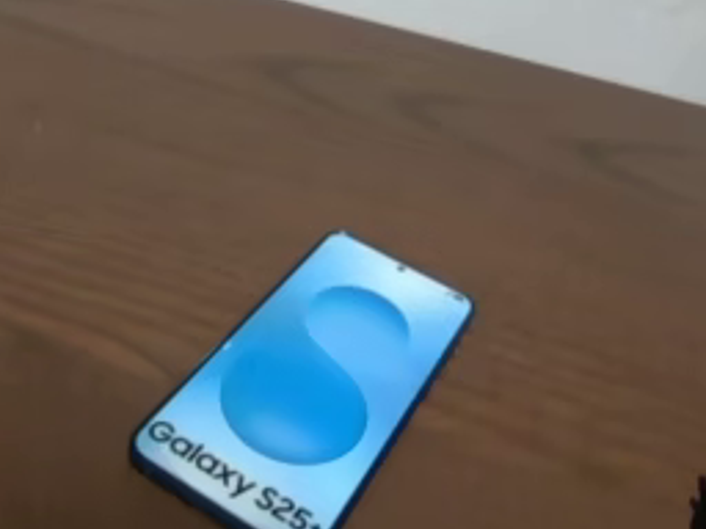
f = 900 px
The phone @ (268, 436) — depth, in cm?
31.4

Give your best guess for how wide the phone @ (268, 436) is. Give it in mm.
73

